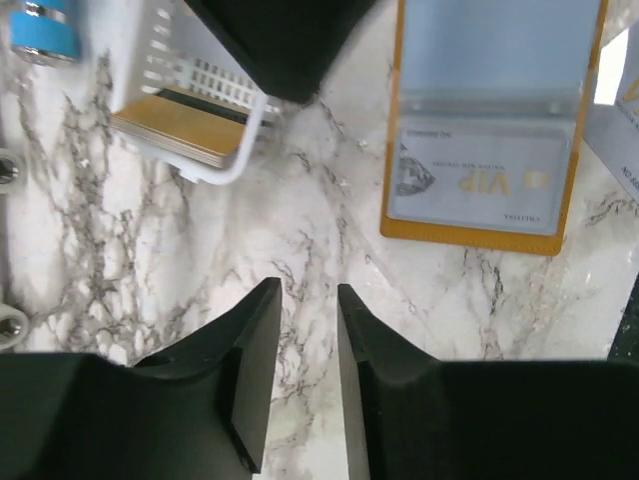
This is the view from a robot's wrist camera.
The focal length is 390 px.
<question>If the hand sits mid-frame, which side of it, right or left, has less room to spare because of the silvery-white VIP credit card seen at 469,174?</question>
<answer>right</answer>
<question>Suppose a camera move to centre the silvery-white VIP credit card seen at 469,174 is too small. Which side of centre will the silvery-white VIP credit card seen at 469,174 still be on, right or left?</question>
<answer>right</answer>
